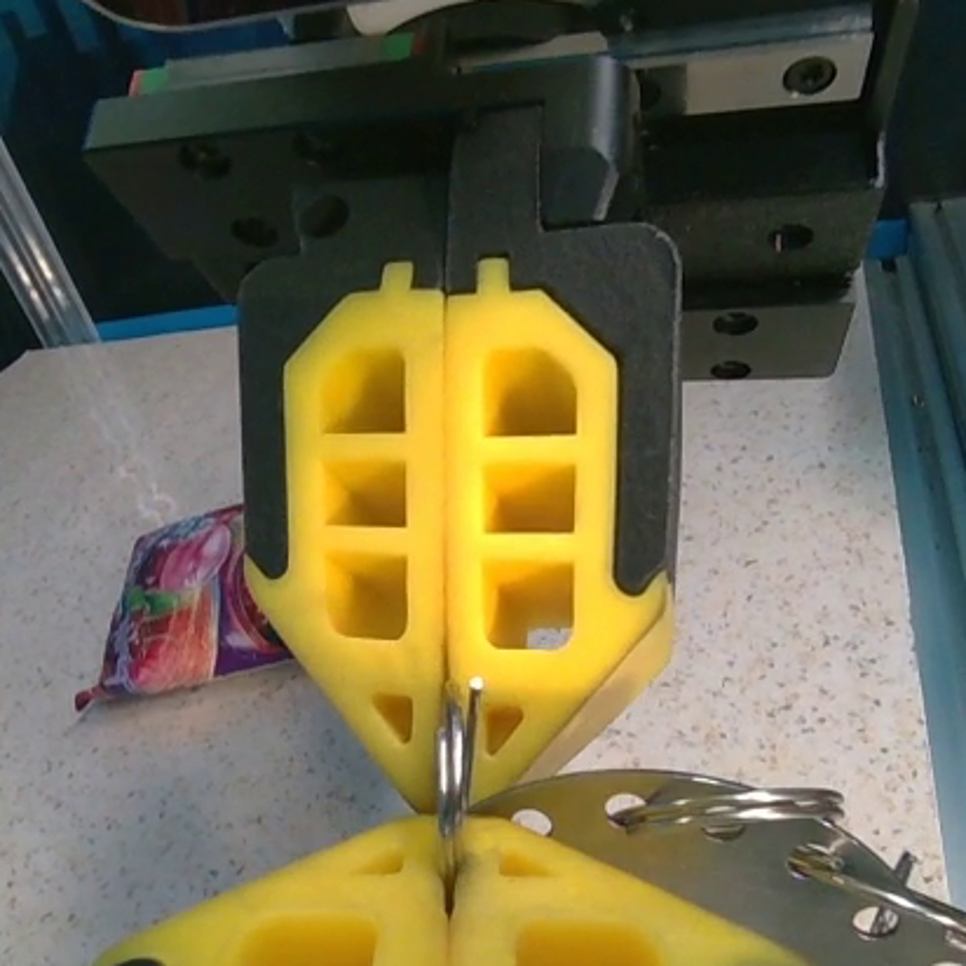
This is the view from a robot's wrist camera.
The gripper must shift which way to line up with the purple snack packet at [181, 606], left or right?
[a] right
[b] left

[b]

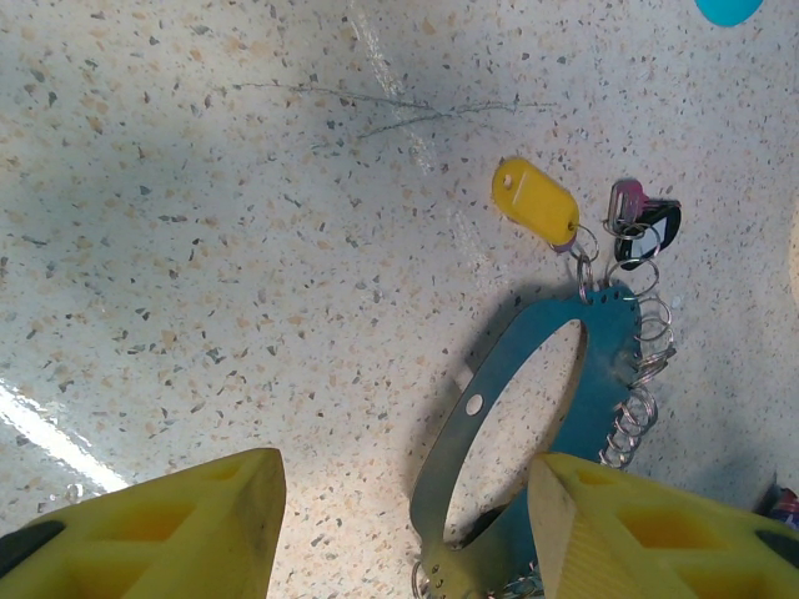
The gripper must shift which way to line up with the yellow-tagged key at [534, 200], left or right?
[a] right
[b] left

[a]

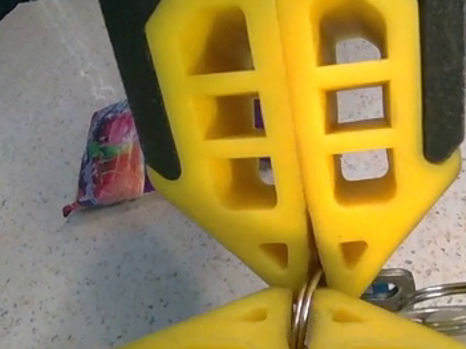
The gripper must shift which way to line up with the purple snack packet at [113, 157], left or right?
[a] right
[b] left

[b]

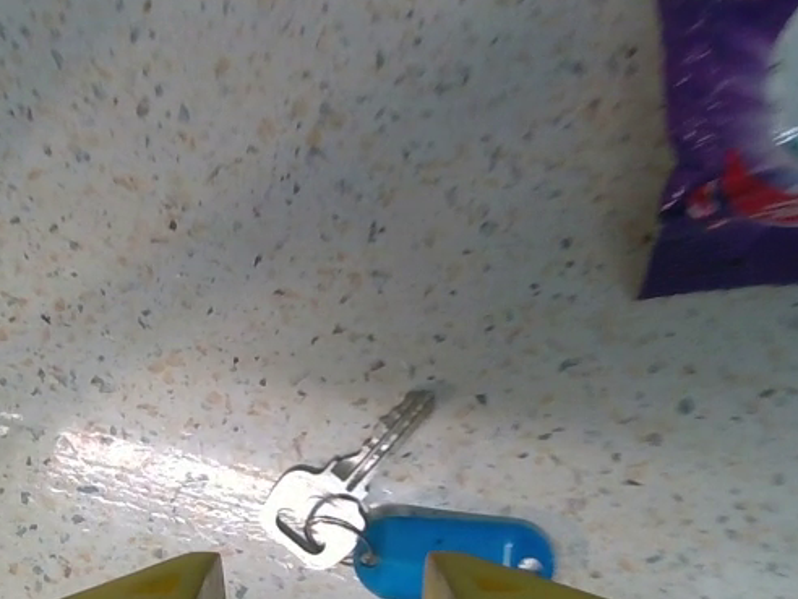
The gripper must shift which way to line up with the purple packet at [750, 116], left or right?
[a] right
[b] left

[a]

